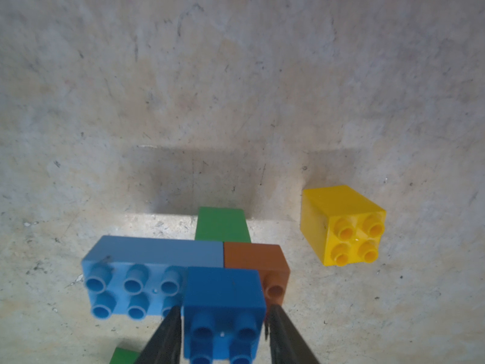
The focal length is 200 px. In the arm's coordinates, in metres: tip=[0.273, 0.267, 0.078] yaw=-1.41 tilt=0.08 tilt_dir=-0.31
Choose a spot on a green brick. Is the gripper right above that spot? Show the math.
Green brick: pixel (222, 225)
Spot straight below the gripper: (229, 309)
Gap right in the picture ≈ -0.003 m
Gap up in the picture ≈ 0.017 m
Picture right, in the arm's axes = (cos(yaw), sin(yaw)) = (cos(-1.41), sin(-1.41)) = (0.160, -0.987)
Picture up, in the arm's axes = (-sin(yaw), cos(yaw)) = (0.987, 0.160)
Move = gap right * picture right + gap up * picture up = -0.003 * (0.160, -0.987) + 0.017 * (0.987, 0.160) = (0.016, 0.006) m
Goal = tip + move = (0.273, 0.267) + (0.016, 0.006) = (0.289, 0.273) m
Distance to move = sqrt(0.016^2 + 0.006^2) = 0.017 m
Lined up (within 0.02 m)? 0.017 < 0.02, so yes
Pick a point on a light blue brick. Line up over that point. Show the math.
Light blue brick: pixel (135, 269)
Spot straight below the gripper: (229, 309)
Gap right in the picture ≈ -0.043 m
Gap up in the picture ≈ 0.018 m
Picture right, in the arm's axes = (cos(yaw), sin(yaw)) = (cos(-1.41), sin(-1.41)) = (0.160, -0.987)
Picture up, in the arm's axes = (-sin(yaw), cos(yaw)) = (0.987, 0.160)
Move = gap right * picture right + gap up * picture up = -0.043 * (0.160, -0.987) + 0.018 * (0.987, 0.160) = (0.011, 0.045) m
Goal = tip + move = (0.273, 0.267) + (0.011, 0.045) = (0.284, 0.312) m
Distance to move = sqrt(0.011^2 + 0.045^2) = 0.046 m
Lined up before the move (within 0.02 m)? 0.046 >= 0.02, so no
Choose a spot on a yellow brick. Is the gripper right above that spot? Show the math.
Yellow brick: pixel (341, 219)
Spot straight below the gripper: (229, 309)
Gap right in the picture ≈ 0.062 m
Gap up in the picture ≈ 0.028 m
Picture right, in the arm's axes = (cos(yaw), sin(yaw)) = (cos(-1.41), sin(-1.41)) = (0.160, -0.987)
Picture up, in the arm's axes = (-sin(yaw), cos(yaw)) = (0.987, 0.160)
Move = gap right * picture right + gap up * picture up = 0.062 * (0.160, -0.987) + 0.028 * (0.987, 0.160) = (0.038, -0.057) m
Goal = tip + move = (0.273, 0.267) + (0.038, -0.057) = (0.311, 0.210) m
Distance to move = sqrt(0.038^2 + (-0.057)^2) = 0.069 m
Lined up (within 0.02 m)? 0.069 >= 0.02, so no
